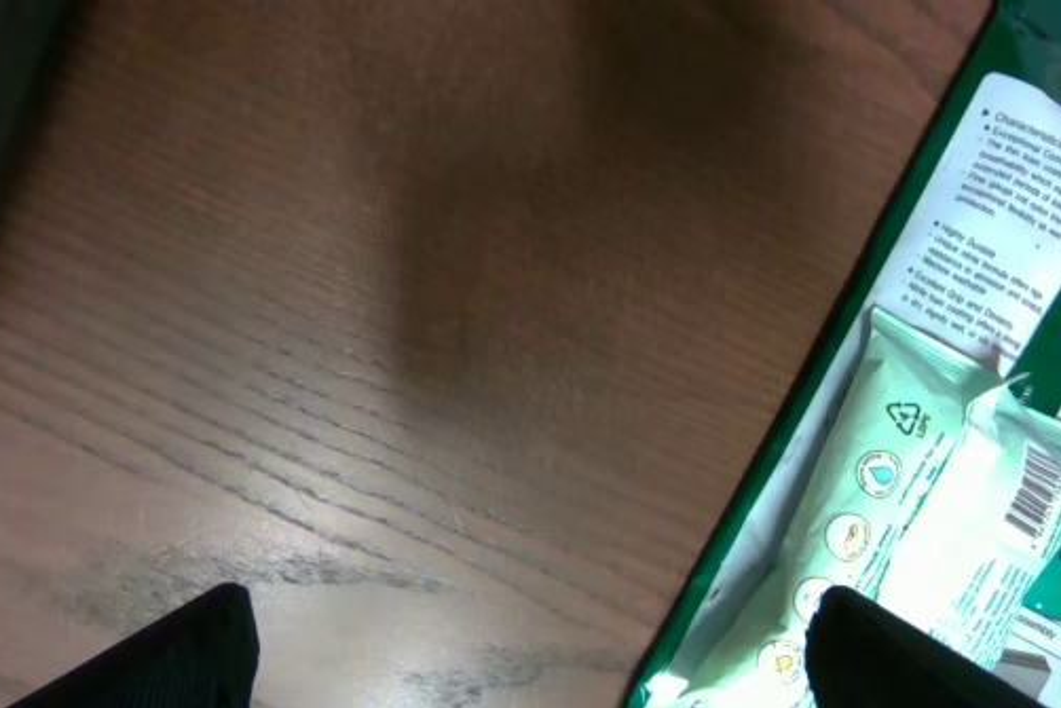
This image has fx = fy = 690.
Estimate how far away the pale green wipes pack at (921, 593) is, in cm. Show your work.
Real size ≈ 6.9 cm
Opposite edges: (791, 523), (1005, 639)
Apparent size = √((1005 − 791)² + (639 − 523)²) = 243 px
Depth = focal length × real size ÷ apparent size = 690 × 6.9 ÷ 243 = 19.6 cm
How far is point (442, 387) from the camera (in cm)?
19.8
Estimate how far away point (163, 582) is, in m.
0.196
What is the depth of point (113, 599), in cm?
19.5
